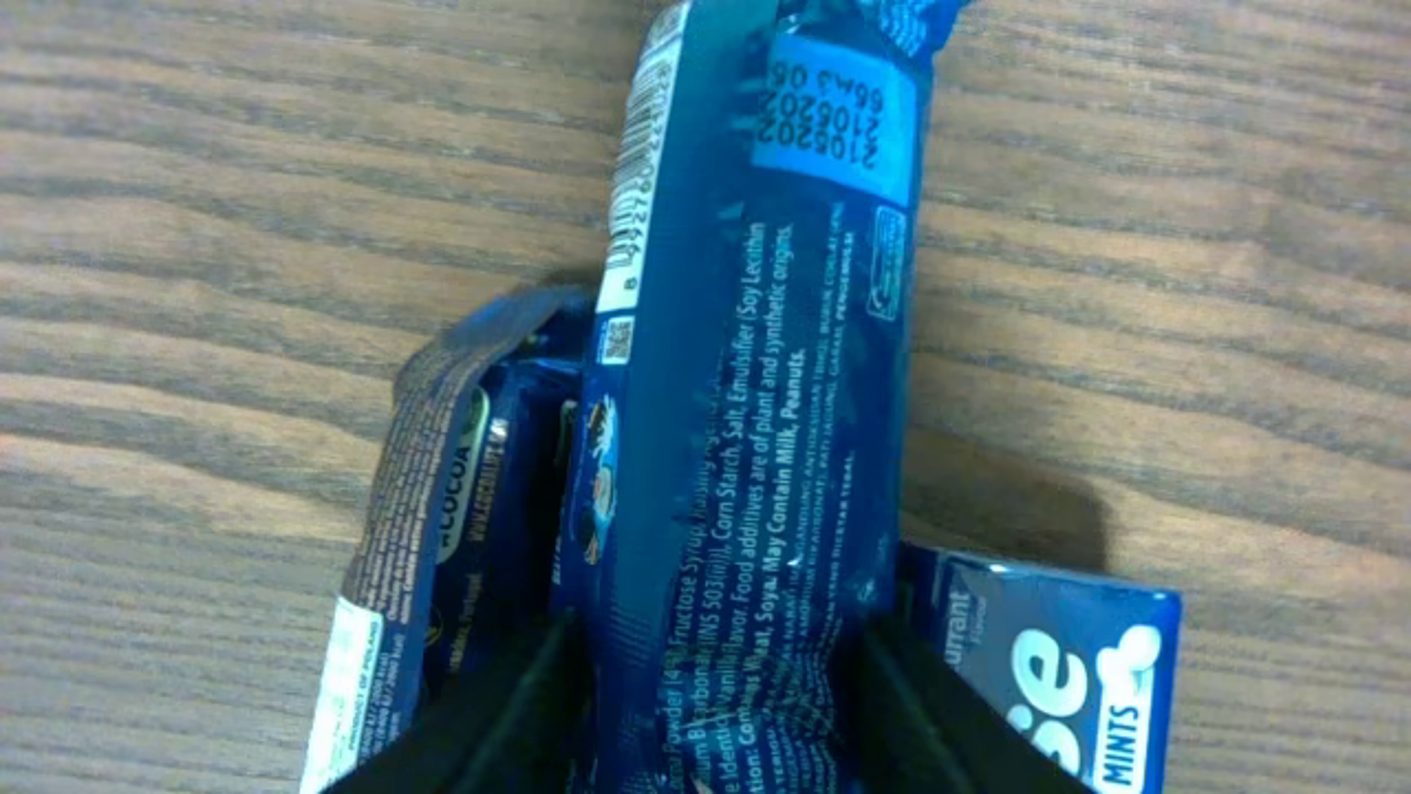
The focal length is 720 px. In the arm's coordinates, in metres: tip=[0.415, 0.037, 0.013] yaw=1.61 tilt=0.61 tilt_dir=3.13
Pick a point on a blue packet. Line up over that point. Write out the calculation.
Blue packet: pixel (728, 565)
Where the gripper would land: (703, 650)
Offset right in the image ≈ 0.002 m
Offset up in the image ≈ 0.012 m
Image right, in the arm's axes = (cos(yaw), sin(yaw)) = (cos(1.61), sin(1.61)) = (-0.039, 0.999)
Image up, in the arm's axes = (-sin(yaw), cos(yaw)) = (-0.999, -0.039)
Move = offset right × image right + offset up × image up = 0.002 × (-0.039, 0.999) + 0.012 × (-0.999, -0.039) = (-0.012, 0.002) m
Goal = tip + move = (0.415, 0.037) + (-0.012, 0.002) = (0.403, 0.039) m
Length of the move = √((-0.012)² + 0.002²) = 0.012 m
Already lined up (within 0.02 m)? 0.012 < 0.02, so yes
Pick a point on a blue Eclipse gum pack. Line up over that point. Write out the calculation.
Blue Eclipse gum pack: pixel (1054, 638)
Where the gripper would land: (703, 650)
Offset right in the image ≈ 0.048 m
Offset up in the image ≈ 0.001 m
Image right, in the arm's axes = (cos(yaw), sin(yaw)) = (cos(1.61), sin(1.61)) = (-0.039, 0.999)
Image up, in the arm's axes = (-sin(yaw), cos(yaw)) = (-0.999, -0.039)
Move = offset right × image right + offset up × image up = 0.048 × (-0.039, 0.999) + 0.001 × (-0.999, -0.039) = (-0.003, 0.048) m
Goal = tip + move = (0.415, 0.037) + (-0.003, 0.048) = (0.412, 0.085) m
Length of the move = √((-0.003)² + 0.048²) = 0.048 m
Already lined up (within 0.02 m)? 0.048 ≥ 0.02, so no
